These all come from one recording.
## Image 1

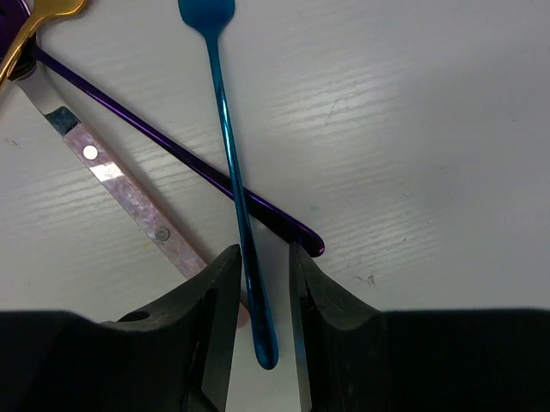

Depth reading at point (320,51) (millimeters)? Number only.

150

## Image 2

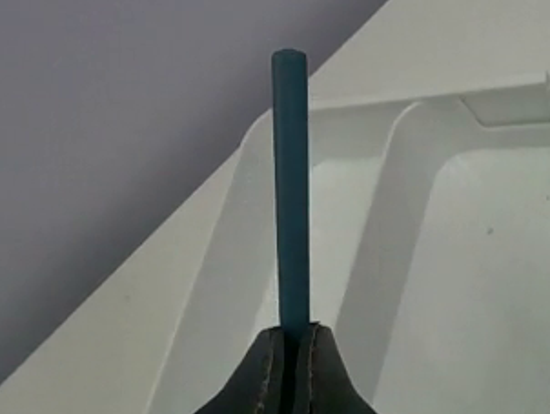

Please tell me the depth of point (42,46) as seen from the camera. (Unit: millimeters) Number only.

358

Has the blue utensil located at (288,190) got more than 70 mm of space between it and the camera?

yes

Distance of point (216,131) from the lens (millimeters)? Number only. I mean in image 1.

155

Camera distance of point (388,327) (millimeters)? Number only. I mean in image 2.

269

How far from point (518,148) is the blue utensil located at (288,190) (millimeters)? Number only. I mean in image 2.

165

